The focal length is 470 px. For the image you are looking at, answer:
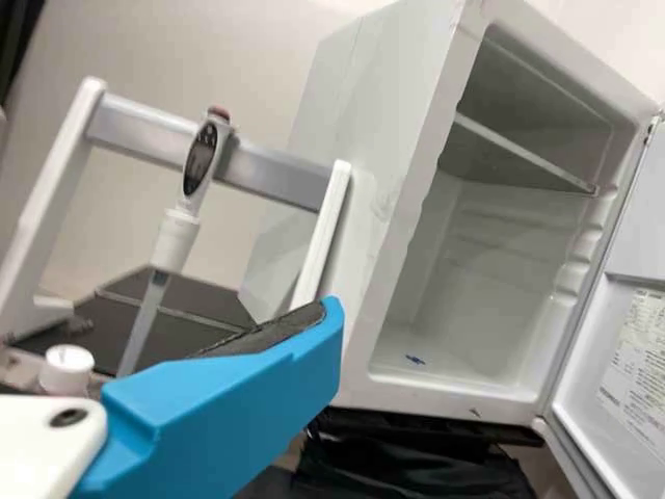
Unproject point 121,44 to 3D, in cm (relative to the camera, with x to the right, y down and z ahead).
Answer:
(-44.1, -42.7, 98.3)

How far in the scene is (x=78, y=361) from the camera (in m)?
0.42

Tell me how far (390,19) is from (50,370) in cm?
46.0

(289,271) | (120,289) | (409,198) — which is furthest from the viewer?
(120,289)

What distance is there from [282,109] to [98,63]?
39.2cm

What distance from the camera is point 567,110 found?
0.50m

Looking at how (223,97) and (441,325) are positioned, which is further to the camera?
(223,97)

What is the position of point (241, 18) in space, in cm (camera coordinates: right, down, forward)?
(-19.0, -48.5, 99.0)

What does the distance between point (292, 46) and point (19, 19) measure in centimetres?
55.1

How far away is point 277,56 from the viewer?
39.45 inches

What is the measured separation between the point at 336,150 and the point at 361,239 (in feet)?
0.51

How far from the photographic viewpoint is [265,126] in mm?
1016

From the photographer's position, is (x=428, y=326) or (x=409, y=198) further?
(x=428, y=326)

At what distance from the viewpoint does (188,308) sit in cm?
77.0

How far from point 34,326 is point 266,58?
722 mm

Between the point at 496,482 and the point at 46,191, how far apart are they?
20.78 inches

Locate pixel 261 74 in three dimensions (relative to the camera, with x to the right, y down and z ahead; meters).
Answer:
(-0.151, -0.373, 1.004)

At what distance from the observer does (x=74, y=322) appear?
0.57 m

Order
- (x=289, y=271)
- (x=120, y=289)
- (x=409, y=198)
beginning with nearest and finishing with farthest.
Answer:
(x=409, y=198), (x=289, y=271), (x=120, y=289)

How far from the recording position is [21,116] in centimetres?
99.1

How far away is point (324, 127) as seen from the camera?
601 millimetres

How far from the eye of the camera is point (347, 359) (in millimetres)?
419

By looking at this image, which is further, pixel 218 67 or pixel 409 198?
pixel 218 67
